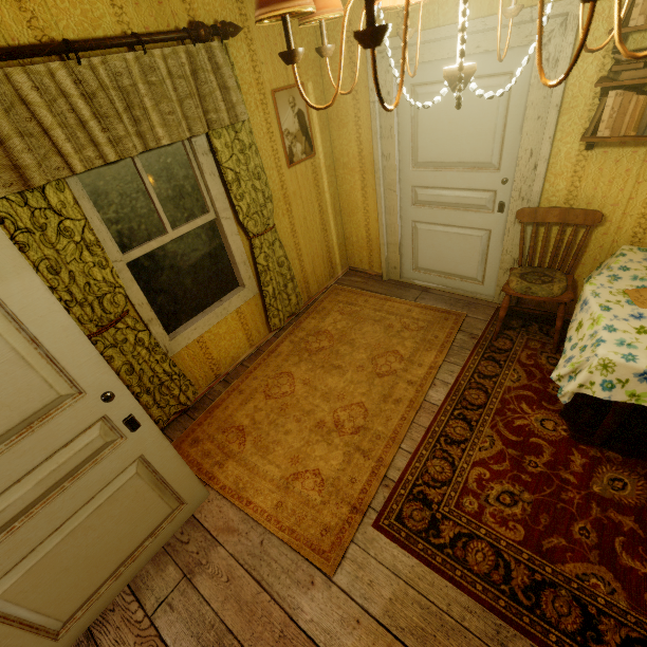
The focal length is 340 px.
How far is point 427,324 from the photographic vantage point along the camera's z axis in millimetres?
3472

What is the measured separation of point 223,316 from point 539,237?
2.90m

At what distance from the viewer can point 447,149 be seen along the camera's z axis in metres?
3.03

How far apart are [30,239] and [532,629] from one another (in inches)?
127

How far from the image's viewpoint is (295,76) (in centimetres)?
90

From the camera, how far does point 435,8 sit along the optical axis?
2473mm

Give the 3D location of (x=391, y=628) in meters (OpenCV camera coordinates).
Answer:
(0.35, 1.56, 1.75)

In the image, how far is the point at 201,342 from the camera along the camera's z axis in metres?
3.05

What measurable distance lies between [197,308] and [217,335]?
0.32m

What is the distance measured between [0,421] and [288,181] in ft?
9.25

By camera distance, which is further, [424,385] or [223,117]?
[424,385]

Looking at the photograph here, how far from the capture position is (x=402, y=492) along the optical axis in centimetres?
224

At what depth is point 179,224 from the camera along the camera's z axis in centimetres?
268

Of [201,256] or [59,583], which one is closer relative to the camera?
[59,583]

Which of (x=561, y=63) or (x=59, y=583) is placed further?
(x=561, y=63)

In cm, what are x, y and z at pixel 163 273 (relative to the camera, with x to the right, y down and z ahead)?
(-127, -40, 269)

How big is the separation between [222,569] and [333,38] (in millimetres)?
4232

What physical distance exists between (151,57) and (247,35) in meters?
0.98

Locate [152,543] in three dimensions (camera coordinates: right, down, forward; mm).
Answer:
(-1072, 1382, 2144)

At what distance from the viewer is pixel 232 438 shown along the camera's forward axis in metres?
2.79

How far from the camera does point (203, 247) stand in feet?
9.53

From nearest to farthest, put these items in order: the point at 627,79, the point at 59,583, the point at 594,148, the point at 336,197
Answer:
1. the point at 59,583
2. the point at 627,79
3. the point at 594,148
4. the point at 336,197

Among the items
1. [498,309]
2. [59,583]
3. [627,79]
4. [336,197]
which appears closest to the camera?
[59,583]
